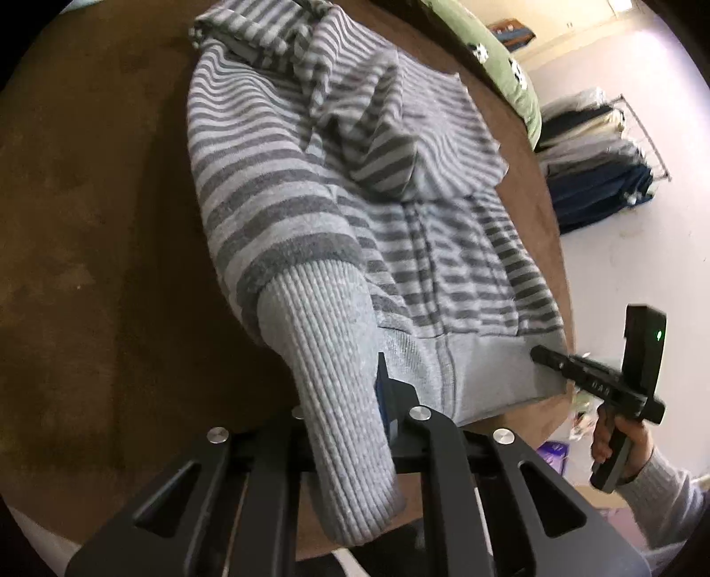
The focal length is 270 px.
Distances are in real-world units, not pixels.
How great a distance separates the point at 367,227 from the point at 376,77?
163mm

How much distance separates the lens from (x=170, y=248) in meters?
0.131

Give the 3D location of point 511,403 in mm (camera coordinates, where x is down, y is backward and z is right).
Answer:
(104, -216, 150)

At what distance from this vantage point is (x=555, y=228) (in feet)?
2.020

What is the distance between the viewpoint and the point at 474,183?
0.865 feet

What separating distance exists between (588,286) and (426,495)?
1687 mm

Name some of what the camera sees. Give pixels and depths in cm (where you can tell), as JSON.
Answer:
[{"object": "green cushion", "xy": [502, 53]}, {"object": "brown bedspread", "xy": [89, 222]}, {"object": "grey striped hoodie", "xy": [355, 178], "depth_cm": 20.6}]

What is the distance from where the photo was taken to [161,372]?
0.385 feet

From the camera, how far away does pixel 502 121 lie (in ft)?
1.914

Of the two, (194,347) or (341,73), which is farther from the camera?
(341,73)

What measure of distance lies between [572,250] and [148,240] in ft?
5.961

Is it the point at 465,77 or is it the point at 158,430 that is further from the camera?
the point at 465,77

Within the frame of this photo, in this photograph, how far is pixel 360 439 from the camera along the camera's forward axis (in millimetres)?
63

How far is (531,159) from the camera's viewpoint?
64.7 cm

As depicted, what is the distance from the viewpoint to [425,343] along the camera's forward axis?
198 millimetres

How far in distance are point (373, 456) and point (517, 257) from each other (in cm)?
29.1

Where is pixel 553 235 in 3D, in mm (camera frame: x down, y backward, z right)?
(-163, -588, 540)

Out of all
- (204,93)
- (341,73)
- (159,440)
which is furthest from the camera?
(341,73)
